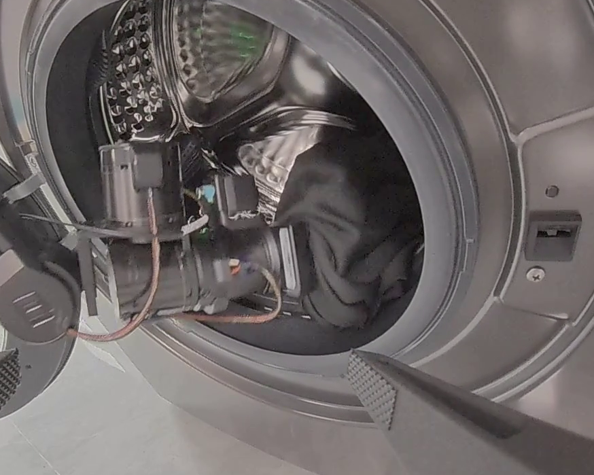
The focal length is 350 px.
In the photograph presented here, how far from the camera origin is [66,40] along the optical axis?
0.511 ft

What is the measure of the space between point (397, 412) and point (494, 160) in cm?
9.7

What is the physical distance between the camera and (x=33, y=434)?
58.4 centimetres

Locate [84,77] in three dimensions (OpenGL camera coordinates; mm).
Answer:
(-157, 122, -217)

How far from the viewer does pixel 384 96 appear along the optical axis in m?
0.129

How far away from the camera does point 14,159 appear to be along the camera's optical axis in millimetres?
268

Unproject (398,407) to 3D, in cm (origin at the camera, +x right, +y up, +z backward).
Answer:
(2.8, -4.4, -9.2)

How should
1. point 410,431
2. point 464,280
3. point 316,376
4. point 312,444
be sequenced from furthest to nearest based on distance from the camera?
point 312,444 > point 316,376 > point 464,280 > point 410,431

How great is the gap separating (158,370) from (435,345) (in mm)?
414

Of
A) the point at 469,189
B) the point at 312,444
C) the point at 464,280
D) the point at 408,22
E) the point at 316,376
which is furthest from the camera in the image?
the point at 312,444

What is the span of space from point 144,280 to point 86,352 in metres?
0.755

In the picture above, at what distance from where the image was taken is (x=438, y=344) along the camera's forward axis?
8.41 inches

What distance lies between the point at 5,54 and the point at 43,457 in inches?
29.72

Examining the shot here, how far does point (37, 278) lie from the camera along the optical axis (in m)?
0.180

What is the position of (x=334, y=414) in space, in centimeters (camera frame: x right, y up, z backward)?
(4.1, -16.2, -32.6)

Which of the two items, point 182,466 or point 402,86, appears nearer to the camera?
point 402,86

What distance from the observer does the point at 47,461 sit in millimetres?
534

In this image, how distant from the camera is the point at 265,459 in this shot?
53.2 cm

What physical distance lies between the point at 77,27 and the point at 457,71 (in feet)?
0.628

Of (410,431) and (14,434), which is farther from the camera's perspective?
(14,434)

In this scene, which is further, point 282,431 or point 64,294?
point 282,431

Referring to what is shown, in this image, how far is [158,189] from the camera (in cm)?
20.8

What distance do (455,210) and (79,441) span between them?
0.766 metres
